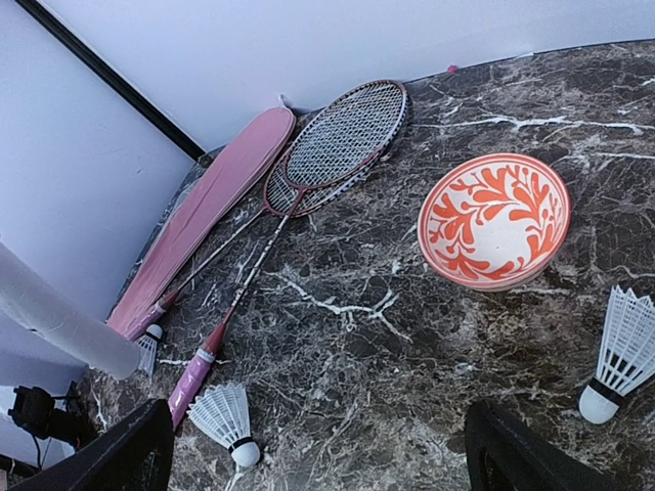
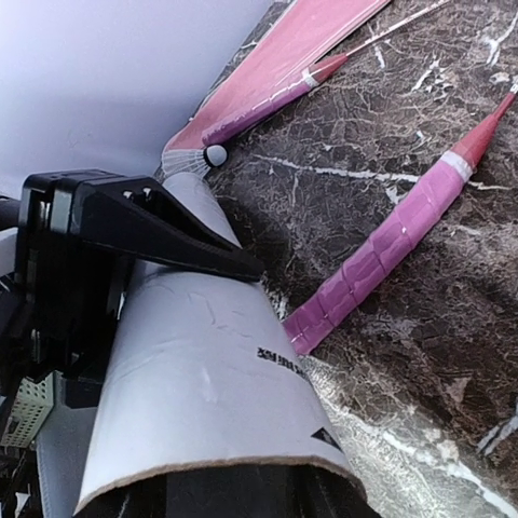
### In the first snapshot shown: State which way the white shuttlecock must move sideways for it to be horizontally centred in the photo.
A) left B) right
B)

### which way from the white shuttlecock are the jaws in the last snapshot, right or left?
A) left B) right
B)

